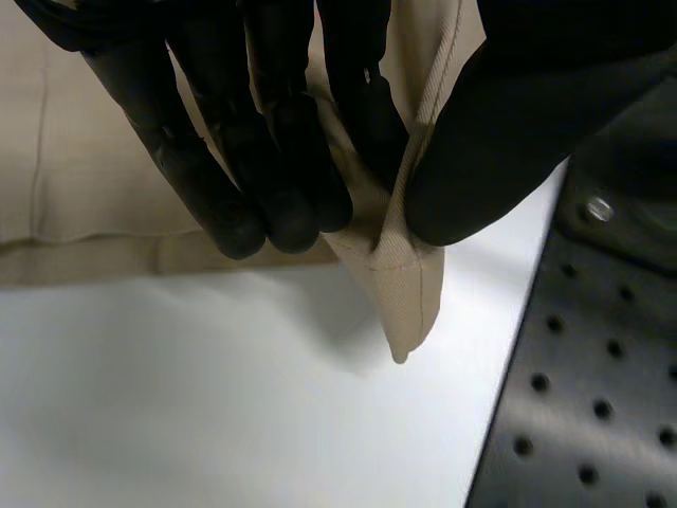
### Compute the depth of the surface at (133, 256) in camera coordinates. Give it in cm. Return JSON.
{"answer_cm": 22.8}

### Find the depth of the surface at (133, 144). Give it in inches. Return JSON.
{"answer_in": 10.1}

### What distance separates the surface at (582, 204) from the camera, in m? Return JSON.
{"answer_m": 0.284}

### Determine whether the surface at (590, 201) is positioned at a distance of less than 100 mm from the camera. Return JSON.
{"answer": false}

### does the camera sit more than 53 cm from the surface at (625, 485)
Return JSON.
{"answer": false}

